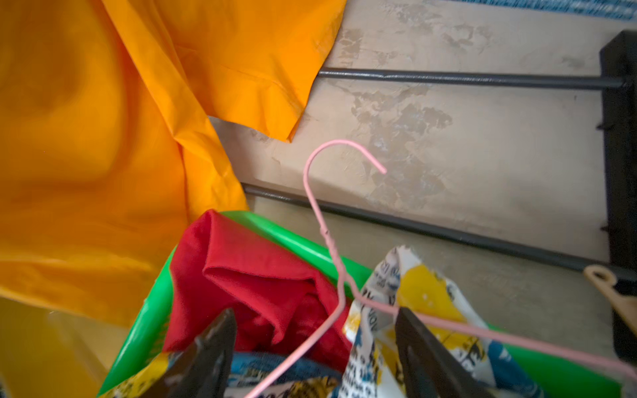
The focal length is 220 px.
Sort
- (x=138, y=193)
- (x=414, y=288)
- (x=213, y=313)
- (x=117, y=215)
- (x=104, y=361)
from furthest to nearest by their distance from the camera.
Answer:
(x=104, y=361) → (x=138, y=193) → (x=117, y=215) → (x=213, y=313) → (x=414, y=288)

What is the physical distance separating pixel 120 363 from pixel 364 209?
25.7 centimetres

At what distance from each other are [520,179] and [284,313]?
0.907ft

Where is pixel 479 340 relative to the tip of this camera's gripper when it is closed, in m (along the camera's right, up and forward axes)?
(0.090, -0.023, 0.028)

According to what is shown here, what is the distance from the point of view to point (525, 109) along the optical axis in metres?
0.262

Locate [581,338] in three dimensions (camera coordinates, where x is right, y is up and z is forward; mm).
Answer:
(234, -116, 196)

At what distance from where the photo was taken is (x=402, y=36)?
0.330 metres

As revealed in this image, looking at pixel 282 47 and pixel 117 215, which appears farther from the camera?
pixel 282 47

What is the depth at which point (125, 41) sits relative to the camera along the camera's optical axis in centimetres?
19.3

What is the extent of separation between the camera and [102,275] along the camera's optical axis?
0.669 ft

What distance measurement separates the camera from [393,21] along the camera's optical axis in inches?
13.48

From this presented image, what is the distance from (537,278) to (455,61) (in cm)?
25.8

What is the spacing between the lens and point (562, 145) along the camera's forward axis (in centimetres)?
24.2

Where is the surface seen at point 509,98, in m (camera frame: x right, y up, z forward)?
(0.235, 0.111, 0.270)

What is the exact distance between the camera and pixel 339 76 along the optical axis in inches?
13.04

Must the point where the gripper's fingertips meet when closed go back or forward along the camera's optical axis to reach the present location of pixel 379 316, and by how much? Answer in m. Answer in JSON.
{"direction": "forward", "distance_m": 0.048}

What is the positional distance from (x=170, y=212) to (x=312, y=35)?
304 millimetres

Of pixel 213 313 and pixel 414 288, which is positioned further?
pixel 213 313

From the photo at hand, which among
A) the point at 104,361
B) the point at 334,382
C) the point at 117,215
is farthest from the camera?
the point at 104,361

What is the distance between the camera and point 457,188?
0.837ft

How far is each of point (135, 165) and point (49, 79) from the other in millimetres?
95

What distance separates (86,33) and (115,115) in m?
0.062

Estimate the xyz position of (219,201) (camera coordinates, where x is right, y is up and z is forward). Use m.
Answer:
(-0.124, -0.005, 0.292)

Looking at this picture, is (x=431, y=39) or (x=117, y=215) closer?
(x=117, y=215)

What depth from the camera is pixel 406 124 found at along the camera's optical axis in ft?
0.953

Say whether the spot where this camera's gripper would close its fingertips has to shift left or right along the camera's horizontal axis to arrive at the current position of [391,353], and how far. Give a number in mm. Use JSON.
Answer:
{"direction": "right", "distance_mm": 46}

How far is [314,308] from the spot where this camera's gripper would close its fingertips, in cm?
11.0
